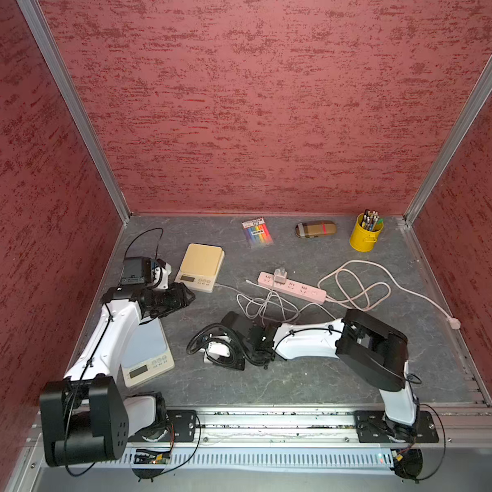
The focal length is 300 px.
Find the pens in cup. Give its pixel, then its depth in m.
(370, 220), 0.992 m
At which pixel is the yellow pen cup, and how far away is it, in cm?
(362, 240), 107.1 cm
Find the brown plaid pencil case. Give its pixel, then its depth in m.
(317, 227), 1.177 m
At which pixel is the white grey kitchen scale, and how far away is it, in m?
(156, 358), 0.846 m
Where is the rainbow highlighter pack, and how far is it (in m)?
(258, 232), 1.151 m
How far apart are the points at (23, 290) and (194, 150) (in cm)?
64.2
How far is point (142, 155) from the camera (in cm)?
104.5
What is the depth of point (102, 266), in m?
1.10
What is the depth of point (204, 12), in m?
0.72
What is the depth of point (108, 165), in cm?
107.0
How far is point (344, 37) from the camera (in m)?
0.77
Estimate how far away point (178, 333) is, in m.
0.91
